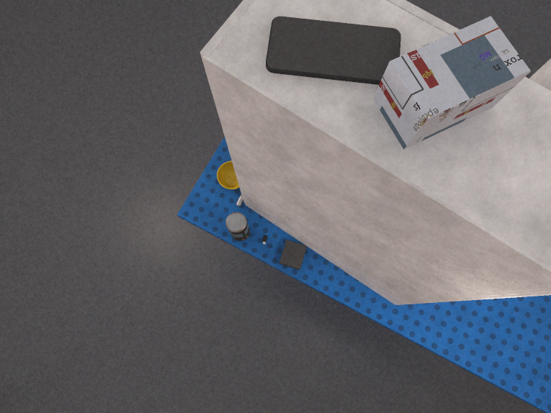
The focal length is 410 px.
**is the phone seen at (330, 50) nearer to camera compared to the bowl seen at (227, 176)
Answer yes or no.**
Yes.

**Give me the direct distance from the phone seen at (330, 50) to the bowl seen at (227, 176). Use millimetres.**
746 millimetres.

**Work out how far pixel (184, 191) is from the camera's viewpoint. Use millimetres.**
2075 millimetres.

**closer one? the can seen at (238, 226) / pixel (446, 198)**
Pixel (446, 198).

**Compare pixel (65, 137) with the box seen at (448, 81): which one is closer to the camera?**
The box seen at (448, 81).

